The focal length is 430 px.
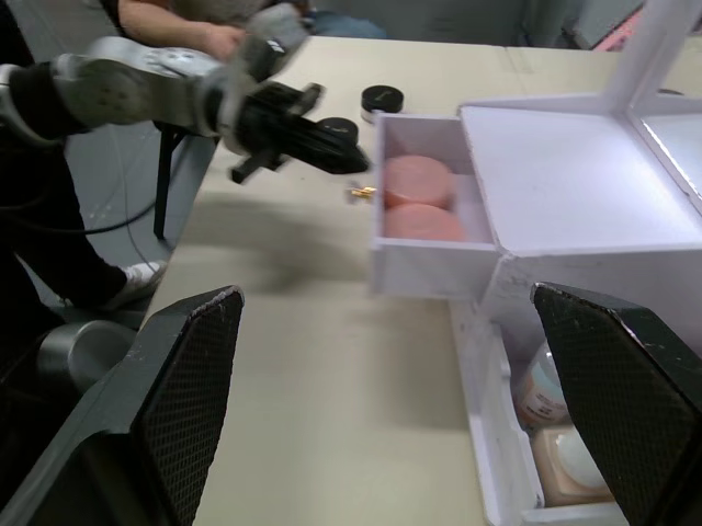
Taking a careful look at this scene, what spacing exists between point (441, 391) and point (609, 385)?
0.795ft

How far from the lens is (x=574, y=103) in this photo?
33.2 cm

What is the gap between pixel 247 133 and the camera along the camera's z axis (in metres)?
0.32

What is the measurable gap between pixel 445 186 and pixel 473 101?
7.4 centimetres

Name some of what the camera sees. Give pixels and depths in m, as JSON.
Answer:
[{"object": "sponges", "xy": [417, 197], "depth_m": 0.306}]

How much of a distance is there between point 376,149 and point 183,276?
7.67 inches

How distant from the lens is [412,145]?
0.35 meters

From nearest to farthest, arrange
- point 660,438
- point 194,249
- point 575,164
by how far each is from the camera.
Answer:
point 660,438 < point 575,164 < point 194,249

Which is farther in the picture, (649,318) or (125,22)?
(125,22)

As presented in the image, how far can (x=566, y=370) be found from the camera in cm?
9.0

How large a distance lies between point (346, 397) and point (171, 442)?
0.25 metres

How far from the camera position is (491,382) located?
0.26 metres

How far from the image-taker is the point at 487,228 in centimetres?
27.4

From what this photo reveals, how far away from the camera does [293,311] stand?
34.7cm

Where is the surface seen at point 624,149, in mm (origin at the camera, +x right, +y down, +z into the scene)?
(190, -76, 296)

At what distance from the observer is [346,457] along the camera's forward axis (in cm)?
27.4

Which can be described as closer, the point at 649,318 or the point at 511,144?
the point at 649,318

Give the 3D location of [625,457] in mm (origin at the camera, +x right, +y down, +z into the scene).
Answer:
(46, 33, 71)
